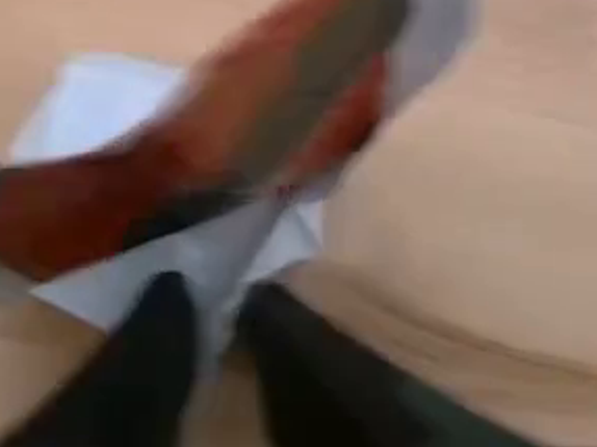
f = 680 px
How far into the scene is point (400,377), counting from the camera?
7.7 centimeters
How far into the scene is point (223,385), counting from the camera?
9.7 centimeters
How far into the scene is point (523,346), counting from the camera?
10.9 centimeters
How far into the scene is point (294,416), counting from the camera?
8.1 centimeters
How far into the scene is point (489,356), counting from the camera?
10.7 centimeters
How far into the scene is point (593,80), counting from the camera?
12.1 centimeters
